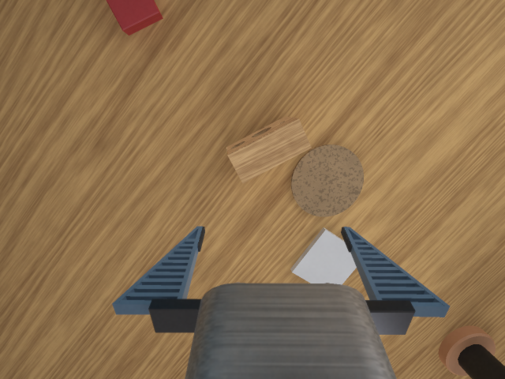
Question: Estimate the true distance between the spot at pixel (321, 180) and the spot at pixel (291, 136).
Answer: 10.3 cm.

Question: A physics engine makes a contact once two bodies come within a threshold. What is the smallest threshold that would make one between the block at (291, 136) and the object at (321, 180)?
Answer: 2.0 cm.

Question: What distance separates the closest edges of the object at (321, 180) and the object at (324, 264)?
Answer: 1.7 cm.

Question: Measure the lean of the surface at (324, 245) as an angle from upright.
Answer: 90°.

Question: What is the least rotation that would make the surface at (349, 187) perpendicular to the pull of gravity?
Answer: 0°.

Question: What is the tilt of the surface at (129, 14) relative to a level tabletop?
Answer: 0°.

